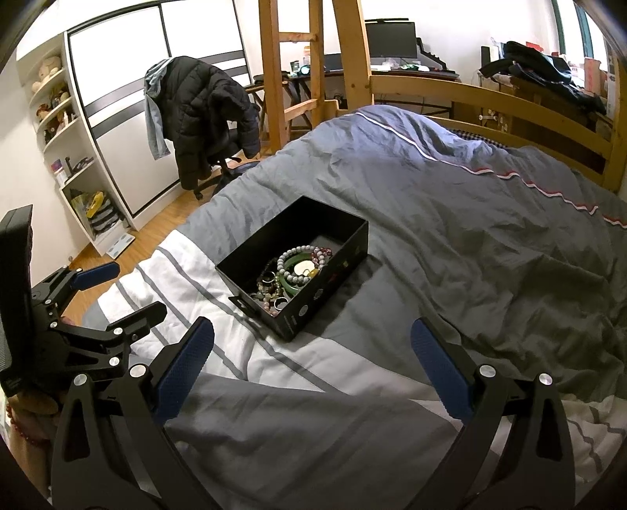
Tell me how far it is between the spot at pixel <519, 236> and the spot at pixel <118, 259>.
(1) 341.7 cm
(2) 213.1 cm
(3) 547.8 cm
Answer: (2) 213.1 cm
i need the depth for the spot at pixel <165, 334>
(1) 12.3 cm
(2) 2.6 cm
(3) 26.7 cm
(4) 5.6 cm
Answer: (3) 26.7 cm
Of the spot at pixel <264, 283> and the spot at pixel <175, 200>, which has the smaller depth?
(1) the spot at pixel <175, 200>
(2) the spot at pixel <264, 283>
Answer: (2) the spot at pixel <264, 283>
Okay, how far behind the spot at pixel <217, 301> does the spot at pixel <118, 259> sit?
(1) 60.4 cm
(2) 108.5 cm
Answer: (2) 108.5 cm
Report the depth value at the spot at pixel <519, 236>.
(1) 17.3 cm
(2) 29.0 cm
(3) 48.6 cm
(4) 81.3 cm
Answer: (2) 29.0 cm
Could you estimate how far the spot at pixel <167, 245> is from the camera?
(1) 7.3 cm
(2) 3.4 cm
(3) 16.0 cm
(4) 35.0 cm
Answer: (4) 35.0 cm
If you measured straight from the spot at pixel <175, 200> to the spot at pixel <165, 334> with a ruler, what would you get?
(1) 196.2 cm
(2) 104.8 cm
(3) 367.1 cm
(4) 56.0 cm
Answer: (1) 196.2 cm
